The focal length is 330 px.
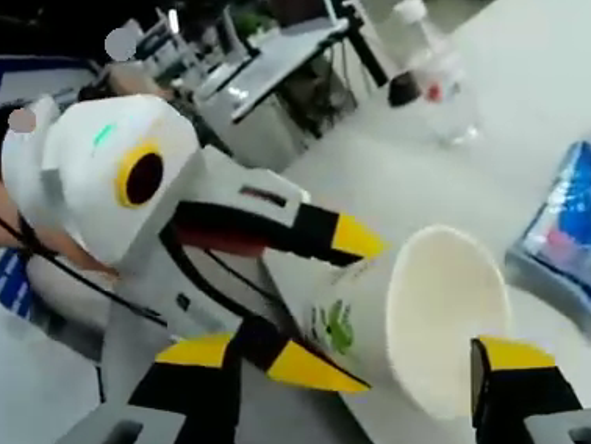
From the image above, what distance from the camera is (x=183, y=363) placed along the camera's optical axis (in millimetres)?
94

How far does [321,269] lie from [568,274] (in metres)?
0.253

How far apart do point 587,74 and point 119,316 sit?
60.7cm

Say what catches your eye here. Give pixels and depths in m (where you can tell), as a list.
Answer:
- blue packet (590, 213): 0.173 m
- clear bottle (438, 80)

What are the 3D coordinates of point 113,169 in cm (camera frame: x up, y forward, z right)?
(1.7, 10.7, -6.7)

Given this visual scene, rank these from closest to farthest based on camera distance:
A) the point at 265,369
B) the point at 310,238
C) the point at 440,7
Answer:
the point at 265,369, the point at 310,238, the point at 440,7

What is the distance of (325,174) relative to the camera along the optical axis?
0.492 meters

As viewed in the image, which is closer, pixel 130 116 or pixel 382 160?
pixel 130 116

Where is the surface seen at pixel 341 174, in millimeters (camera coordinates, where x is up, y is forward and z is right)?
(68, 466, 66)

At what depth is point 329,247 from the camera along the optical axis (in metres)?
0.165

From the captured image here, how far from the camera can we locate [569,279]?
166mm

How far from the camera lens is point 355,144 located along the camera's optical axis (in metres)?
0.495

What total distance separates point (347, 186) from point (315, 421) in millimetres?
295

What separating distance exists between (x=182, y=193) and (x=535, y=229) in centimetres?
24.6

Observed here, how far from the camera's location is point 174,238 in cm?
16.1

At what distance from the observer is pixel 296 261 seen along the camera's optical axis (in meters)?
0.403

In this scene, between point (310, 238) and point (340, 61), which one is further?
point (340, 61)

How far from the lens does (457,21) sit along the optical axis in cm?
232.6
